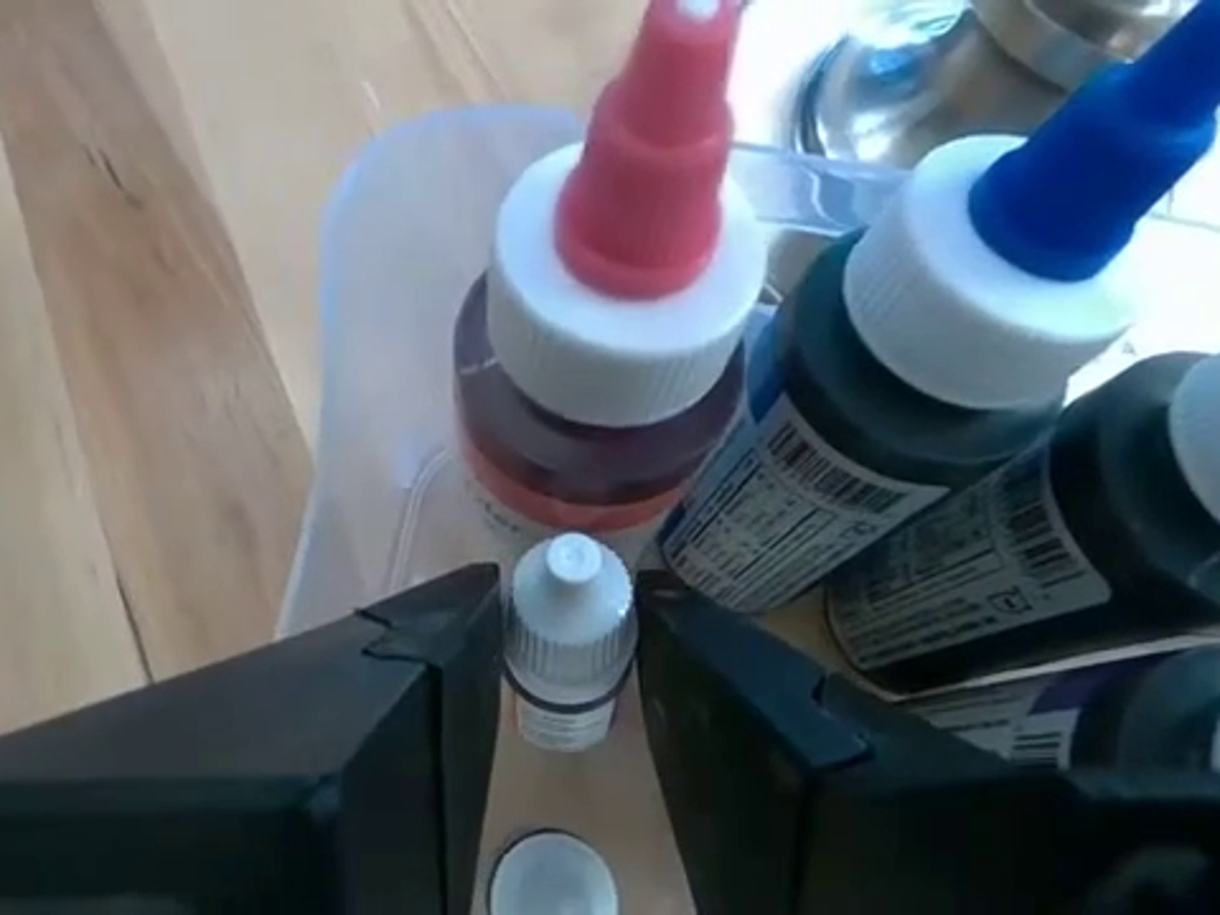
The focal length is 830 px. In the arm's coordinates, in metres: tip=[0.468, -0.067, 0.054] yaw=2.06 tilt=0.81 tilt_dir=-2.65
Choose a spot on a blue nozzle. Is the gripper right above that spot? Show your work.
Blue nozzle: at (1094, 184)
Spot straight below the gripper: (578, 598)
Offset right in the image ≈ 0.041 m
Offset up in the image ≈ 0.022 m
Image right, in the arm's axes = (cos(yaw), sin(yaw)) = (cos(2.06), sin(2.06)) = (-0.470, 0.883)
Image up, in the arm's axes = (-sin(yaw), cos(yaw)) = (-0.883, -0.470)
Move = offset right × image right + offset up × image up = 0.041 × (-0.470, 0.883) + 0.022 × (-0.883, -0.470) = (-0.039, 0.026) m
Goal = tip + move = (0.468, -0.067) + (-0.039, 0.026) = (0.429, -0.041) m
Length of the move = √((-0.039)² + 0.026²) = 0.047 m
Lined up (within 0.02 m)? 0.047 ≥ 0.02, so no
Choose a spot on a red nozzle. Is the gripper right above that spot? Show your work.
Red nozzle: at (654, 191)
Spot straight below the gripper: (578, 598)
Offset right in the image ≈ 0.003 m
Offset up in the image ≈ 0.020 m
Image right, in the arm's axes = (cos(yaw), sin(yaw)) = (cos(2.06), sin(2.06)) = (-0.470, 0.883)
Image up, in the arm's axes = (-sin(yaw), cos(yaw)) = (-0.883, -0.470)
Move = offset right × image right + offset up × image up = 0.003 × (-0.470, 0.883) + 0.020 × (-0.883, -0.470) = (-0.019, -0.007) m
Goal = tip + move = (0.468, -0.067) + (-0.019, -0.007) = (0.449, -0.074) m
Length of the move = √((-0.019)² + (-0.007)²) = 0.02025 m
Lined up (within 0.02 m)? 0.02025 ≥ 0.02, so no
